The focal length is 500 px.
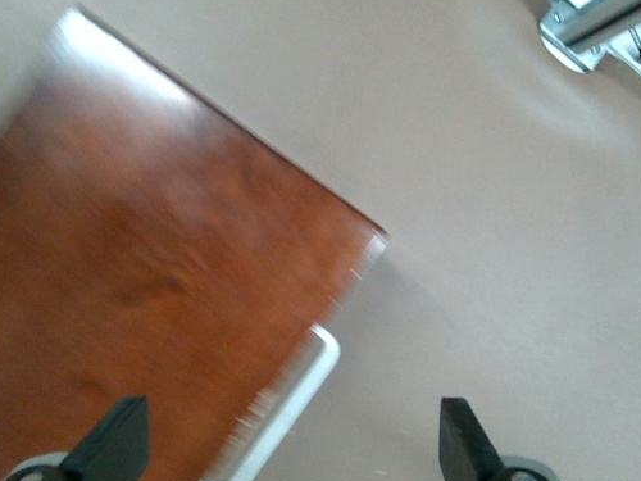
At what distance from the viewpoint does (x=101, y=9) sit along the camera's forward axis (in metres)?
0.527

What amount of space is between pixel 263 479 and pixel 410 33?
1.742 feet

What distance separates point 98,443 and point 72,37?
29.6cm

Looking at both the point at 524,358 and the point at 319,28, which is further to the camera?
the point at 524,358

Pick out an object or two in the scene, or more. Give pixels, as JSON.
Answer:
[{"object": "handle", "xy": [277, 414]}]

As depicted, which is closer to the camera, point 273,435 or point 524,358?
point 273,435

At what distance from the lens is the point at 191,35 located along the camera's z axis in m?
0.535

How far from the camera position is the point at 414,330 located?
57.3 cm

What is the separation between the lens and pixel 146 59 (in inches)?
13.09

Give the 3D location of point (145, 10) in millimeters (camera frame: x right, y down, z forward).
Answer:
(-188, -247, 530)

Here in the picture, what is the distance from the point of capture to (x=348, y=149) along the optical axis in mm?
554

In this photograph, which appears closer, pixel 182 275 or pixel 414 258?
pixel 182 275

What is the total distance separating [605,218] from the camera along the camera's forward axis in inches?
22.93

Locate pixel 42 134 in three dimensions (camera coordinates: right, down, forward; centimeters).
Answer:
(-18.4, -7.1, 32.8)

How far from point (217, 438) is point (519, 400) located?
0.396m

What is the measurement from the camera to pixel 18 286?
33.2 centimetres

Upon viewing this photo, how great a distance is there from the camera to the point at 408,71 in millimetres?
554
